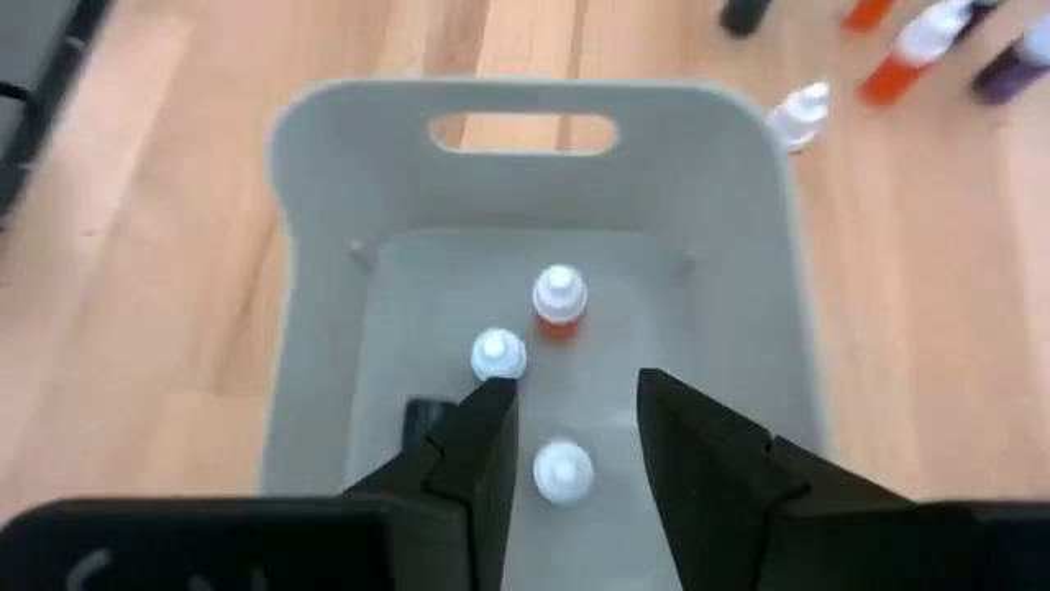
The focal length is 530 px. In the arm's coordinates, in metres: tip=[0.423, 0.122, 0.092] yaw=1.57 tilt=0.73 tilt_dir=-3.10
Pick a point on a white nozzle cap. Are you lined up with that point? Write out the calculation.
White nozzle cap: pixel (497, 352)
Spot straight below the gripper: (566, 437)
Offset right in the picture ≈ -0.023 m
Offset up in the picture ≈ 0.027 m
Picture right, in the arm's axes = (cos(yaw), sin(yaw)) = (cos(1.57), sin(1.57)) = (0.001, 1.000)
Picture up, in the arm's axes = (-sin(yaw), cos(yaw)) = (-1.000, 0.001)
Move = offset right * picture right + offset up * picture up = -0.023 * (0.001, 1.000) + 0.027 * (-1.000, 0.001) = (-0.027, -0.023) m
Target = tip + move = (0.423, 0.122) + (-0.027, -0.023) = (0.396, 0.099) m
Distance to move = sqrt((-0.027)^2 + (-0.023)^2) = 0.035 m
Lined up (within 0.02 m)? 0.035 >= 0.02, so no
